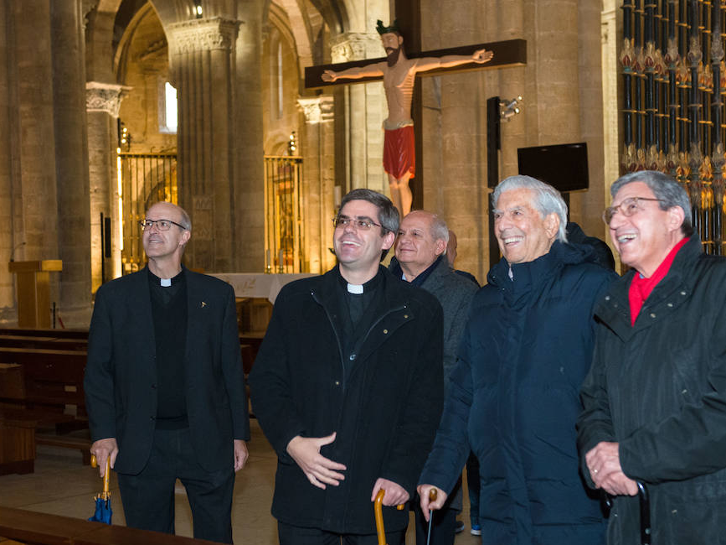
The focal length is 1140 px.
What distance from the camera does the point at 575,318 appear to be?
2.93 meters

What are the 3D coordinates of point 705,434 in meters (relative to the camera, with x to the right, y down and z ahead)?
(0.71, 0.34, 2.38)

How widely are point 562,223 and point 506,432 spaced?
582 mm

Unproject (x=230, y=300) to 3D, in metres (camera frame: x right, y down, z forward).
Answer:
(-0.47, 0.10, 4.08)

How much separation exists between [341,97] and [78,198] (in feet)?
25.4

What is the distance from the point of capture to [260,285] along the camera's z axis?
45.9 ft

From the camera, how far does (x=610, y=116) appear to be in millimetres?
18670

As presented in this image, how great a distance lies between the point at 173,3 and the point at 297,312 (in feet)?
58.0

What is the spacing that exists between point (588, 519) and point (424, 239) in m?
1.68

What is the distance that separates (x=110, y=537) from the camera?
275cm

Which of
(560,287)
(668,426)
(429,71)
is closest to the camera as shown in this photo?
(668,426)

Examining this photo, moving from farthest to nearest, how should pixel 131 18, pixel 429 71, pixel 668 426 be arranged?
pixel 131 18 → pixel 429 71 → pixel 668 426

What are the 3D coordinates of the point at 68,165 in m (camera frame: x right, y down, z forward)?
(-4.19, -1.52, 16.18)

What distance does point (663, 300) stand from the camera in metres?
2.53

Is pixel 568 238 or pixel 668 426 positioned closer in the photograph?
pixel 668 426

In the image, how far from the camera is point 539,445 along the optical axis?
2.89m

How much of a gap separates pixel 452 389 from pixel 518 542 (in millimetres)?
490

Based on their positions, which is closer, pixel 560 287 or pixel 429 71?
pixel 560 287

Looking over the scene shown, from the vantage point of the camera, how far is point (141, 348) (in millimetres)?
3919

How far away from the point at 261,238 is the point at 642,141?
44.7 feet

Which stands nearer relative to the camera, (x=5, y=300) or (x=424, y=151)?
(x=424, y=151)

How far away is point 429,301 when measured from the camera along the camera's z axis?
11.1 ft

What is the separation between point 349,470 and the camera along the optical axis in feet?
10.6
